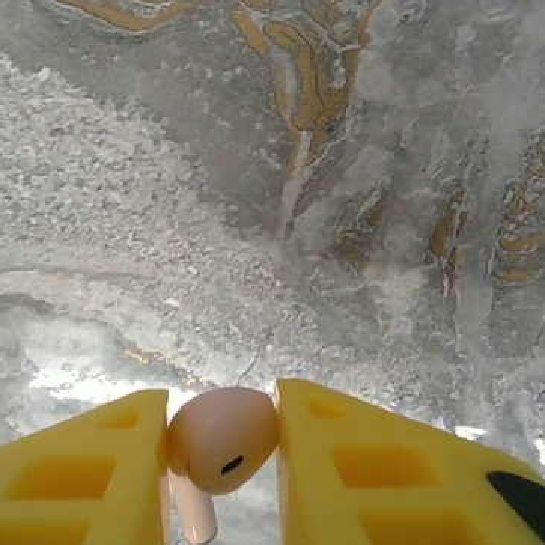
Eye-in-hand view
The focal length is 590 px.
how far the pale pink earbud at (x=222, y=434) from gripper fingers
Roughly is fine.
1 centimetre.
